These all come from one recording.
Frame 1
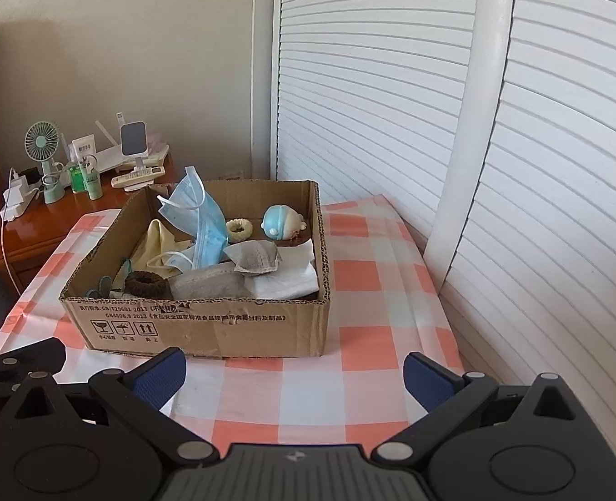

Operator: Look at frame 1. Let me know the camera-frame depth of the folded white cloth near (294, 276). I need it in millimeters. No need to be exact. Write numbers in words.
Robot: Three hundred fifty-eight millimetres
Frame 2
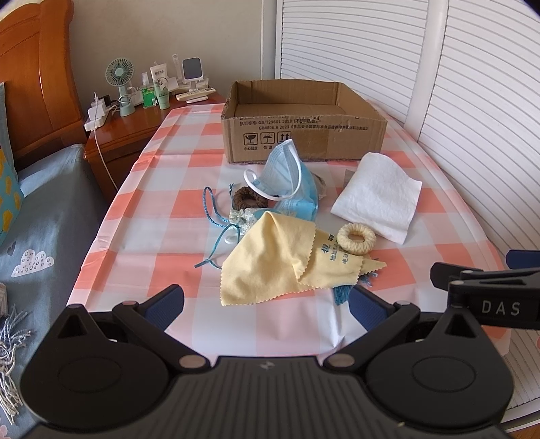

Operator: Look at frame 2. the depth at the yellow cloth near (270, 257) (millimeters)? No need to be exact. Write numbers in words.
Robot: Two hundred forty-four millimetres
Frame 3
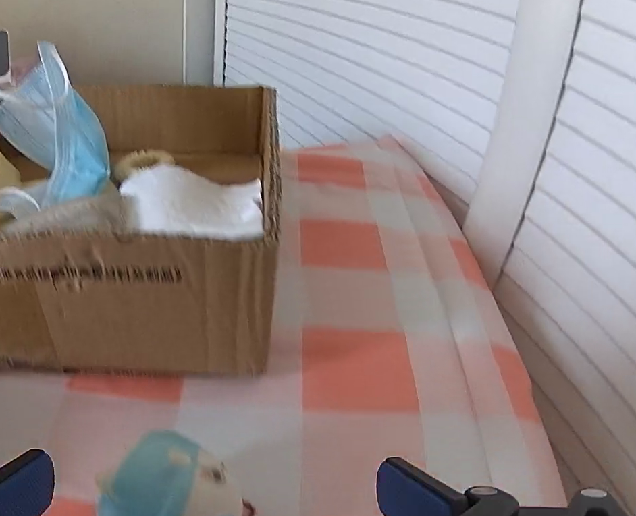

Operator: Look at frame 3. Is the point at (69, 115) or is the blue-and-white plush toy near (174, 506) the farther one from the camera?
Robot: The point at (69, 115)
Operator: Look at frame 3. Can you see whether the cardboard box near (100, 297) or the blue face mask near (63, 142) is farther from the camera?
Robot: The blue face mask
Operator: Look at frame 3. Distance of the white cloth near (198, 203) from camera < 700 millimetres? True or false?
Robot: True
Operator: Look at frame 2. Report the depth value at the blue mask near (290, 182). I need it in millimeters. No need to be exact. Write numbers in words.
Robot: Two hundred fifty millimetres
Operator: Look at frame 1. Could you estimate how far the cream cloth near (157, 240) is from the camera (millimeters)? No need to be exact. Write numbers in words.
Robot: Three hundred ninety-three millimetres
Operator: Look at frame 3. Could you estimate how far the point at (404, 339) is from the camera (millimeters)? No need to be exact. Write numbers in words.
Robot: Two hundred sixty-five millimetres
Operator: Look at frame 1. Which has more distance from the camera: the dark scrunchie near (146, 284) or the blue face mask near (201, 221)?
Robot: The blue face mask
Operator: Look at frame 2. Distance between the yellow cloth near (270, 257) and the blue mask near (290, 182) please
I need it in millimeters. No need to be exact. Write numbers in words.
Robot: Seventy-six millimetres
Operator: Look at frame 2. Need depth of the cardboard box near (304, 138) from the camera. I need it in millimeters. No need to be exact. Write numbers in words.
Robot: Three hundred sixty millimetres
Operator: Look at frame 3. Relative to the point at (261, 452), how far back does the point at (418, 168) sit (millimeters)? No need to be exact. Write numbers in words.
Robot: Two hundred seventy-six millimetres
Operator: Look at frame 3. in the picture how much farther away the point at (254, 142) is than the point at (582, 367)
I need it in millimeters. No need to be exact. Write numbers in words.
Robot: One hundred four millimetres
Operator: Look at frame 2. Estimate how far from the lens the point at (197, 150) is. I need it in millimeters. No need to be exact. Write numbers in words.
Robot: Four hundred seventeen millimetres
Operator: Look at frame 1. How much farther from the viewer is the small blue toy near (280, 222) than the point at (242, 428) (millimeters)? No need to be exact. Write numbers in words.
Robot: One hundred sixty-nine millimetres
